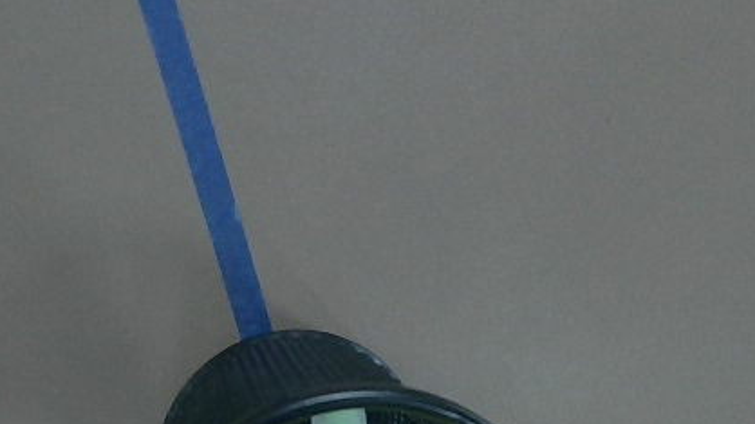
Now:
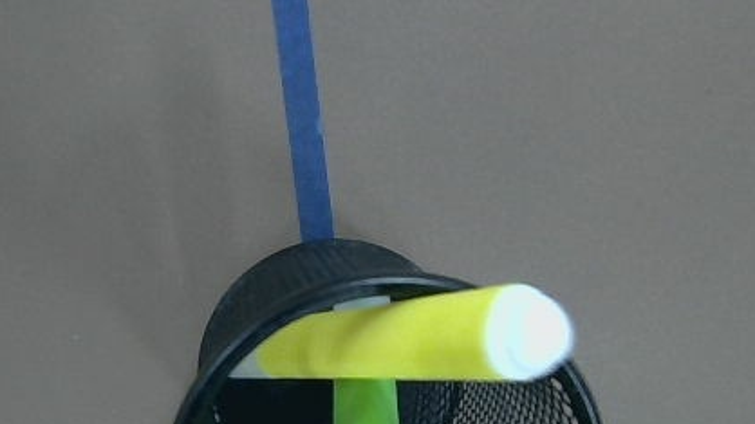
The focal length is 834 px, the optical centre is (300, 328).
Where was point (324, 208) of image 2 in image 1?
[254, 292]
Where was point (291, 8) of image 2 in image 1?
[190, 105]
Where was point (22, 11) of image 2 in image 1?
out of view
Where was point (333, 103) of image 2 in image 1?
[246, 190]
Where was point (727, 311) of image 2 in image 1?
[664, 327]
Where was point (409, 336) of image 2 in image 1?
moved
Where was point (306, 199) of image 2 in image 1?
[235, 286]
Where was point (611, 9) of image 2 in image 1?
[500, 59]
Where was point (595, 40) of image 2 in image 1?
[490, 90]
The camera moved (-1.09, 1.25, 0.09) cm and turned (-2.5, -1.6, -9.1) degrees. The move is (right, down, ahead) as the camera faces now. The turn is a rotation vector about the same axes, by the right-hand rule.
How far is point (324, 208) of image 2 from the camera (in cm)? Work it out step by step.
Match in image 1: (254, 292)
Lens distortion: small
Corrected for the turn = (254, 292) rotated by (2.5, 1.6, 9.1) degrees = (286, 251)
Disparity in y = 251 - 208 = 43 px
Pixels from centre = 251 - 328 = -77 px
Depth = (focal length * move down - pixels from centre * move ahead) / disparity = (834 * 1.25 - (-77) * 0.09) / 43 = (1042.5 - (-6.93)) / 43 = 1049.43 / 43 = 24.4 cm
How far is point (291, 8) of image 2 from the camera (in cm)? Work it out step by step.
Match in image 1: (190, 105)
Lens distortion: small
Corrected for the turn = (190, 105) rotated by (2.5, 1.6, 9.1) degrees = (252, 53)
Disparity in y = 53 - 8 = 45 px
Pixels from centre = 53 - 328 = -275 px
Depth = (focal length * move down - pixels from centre * move ahead) / disparity = (834 * 1.25 - (-275) * 0.09) / 45 = (1042.5 - (-24.75)) / 45 = 1067.25 / 45 = 23.7 cm
